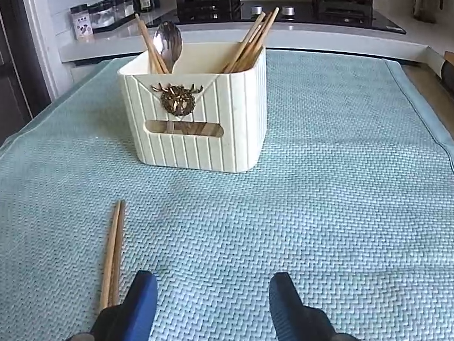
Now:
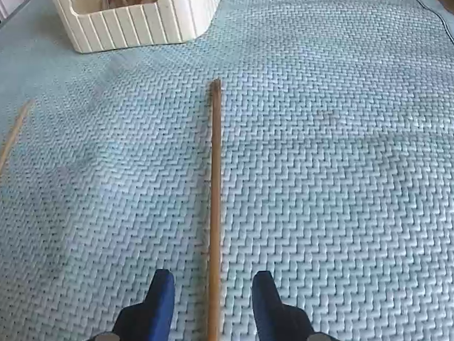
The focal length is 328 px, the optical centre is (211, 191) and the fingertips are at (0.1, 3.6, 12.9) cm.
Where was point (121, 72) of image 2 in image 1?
[185, 194]
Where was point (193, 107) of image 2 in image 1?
[248, 238]
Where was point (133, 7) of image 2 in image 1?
[199, 137]
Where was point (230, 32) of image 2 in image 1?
[275, 167]
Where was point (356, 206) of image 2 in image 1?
[363, 324]
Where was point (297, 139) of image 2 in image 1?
[325, 272]
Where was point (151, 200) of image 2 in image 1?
[215, 310]
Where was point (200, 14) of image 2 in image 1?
[253, 150]
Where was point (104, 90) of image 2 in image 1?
[171, 209]
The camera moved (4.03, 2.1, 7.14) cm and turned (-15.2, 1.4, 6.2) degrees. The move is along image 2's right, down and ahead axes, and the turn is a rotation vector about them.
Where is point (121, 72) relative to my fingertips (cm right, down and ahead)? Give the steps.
Same point in image 1: (185, 194)
Lens distortion: too large to triangulate
Depth by eye ~ 27.9 cm
Right of the camera ~ -8.3 cm
Down from the camera ~ -11.0 cm
Offset = (right, down, depth) - fingertips = (-8.3, -11.0, 27.9) - (0.1, 3.6, 12.9) = (-8.4, -14.6, 15.0) cm
Would closing now pinch that exact spot? no
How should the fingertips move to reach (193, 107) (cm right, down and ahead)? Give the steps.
Same point in image 1: (248, 238)
Lens distortion: small
Corrected for the turn = (248, 238) rotated by (15.2, -1.4, -6.2) degrees = (240, 147)
Parallax in x = 240 - 193 = 47 px
Pixels from centre = 240 - 211 = 29 px
Depth = (focal length * move right - pixels from centre * move ahead) / parallax = (328 * 4.03 - 29 * 7.14) / 47 = (1321.84 - 207.06) / 47 = 1114.78 / 47 = 23.7 cm
Right of the camera ~ -1.3 cm
Down from the camera ~ -6.2 cm
Offset = (right, down, depth) - fingertips = (-1.3, -6.2, 23.7) - (0.1, 3.6, 12.9) = (-1.4, -9.8, 10.8) cm
Would closing now pinch that exact spot? no
